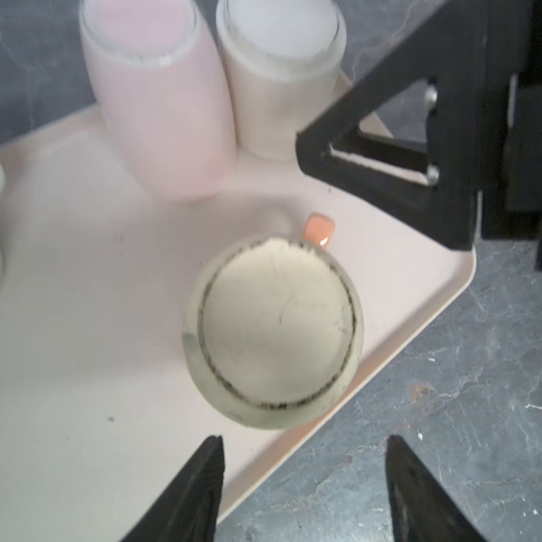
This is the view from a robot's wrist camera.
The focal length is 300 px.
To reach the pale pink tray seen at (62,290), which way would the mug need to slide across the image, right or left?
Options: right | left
left

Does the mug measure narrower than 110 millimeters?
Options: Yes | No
Yes

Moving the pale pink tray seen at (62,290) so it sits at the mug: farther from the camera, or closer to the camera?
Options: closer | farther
closer

